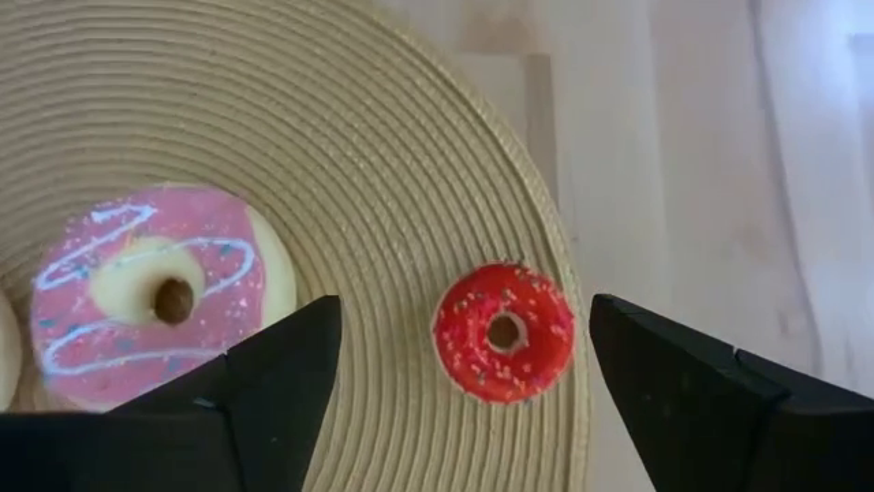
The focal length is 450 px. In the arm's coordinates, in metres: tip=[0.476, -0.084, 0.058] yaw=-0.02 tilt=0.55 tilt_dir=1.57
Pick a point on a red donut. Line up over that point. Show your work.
Red donut: at (501, 330)
Going straight down, the gripper lands at: (468, 320)
Offset right in the picture ≈ 0.012 m
Offset up in the picture ≈ -0.004 m
Picture right, in the arm's axes = (cos(yaw), sin(yaw)) = (cos(-0.02), sin(-0.02)) = (1.000, -0.020)
Picture up, in the arm's axes = (-sin(yaw), cos(yaw)) = (0.020, 1.000)
Move = offset right × picture right + offset up × picture up = 0.012 × (1.000, -0.020) + (-0.004) × (0.020, 1.000) = (0.012, -0.004) m
Target = tip + move = (0.476, -0.084) + (0.012, -0.004) = (0.488, -0.088) m
Length of the move = √(0.012² + (-0.004)²) = 0.013 m
Lined up already (within 0.02 m)? 0.013 < 0.02, so yes
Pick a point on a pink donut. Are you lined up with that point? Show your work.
Pink donut: at (111, 356)
Going straight down, the gripper lands at: (468, 320)
Offset right in the picture ≈ -0.111 m
Offset up in the picture ≈ -0.012 m
Picture right, in the arm's axes = (cos(yaw), sin(yaw)) = (cos(-0.02), sin(-0.02)) = (1.000, -0.020)
Picture up, in the arm's axes = (-sin(yaw), cos(yaw)) = (0.020, 1.000)
Move = offset right × picture right + offset up × picture up = -0.111 × (1.000, -0.020) + (-0.012) × (0.020, 1.000) = (-0.111, -0.010) m
Target = tip + move = (0.476, -0.084) + (-0.111, -0.010) = (0.365, -0.094) m
Length of the move = √((-0.111)² + (-0.010)²) = 0.111 m
Lined up (within 0.02 m)? 0.111 ≥ 0.02, so no
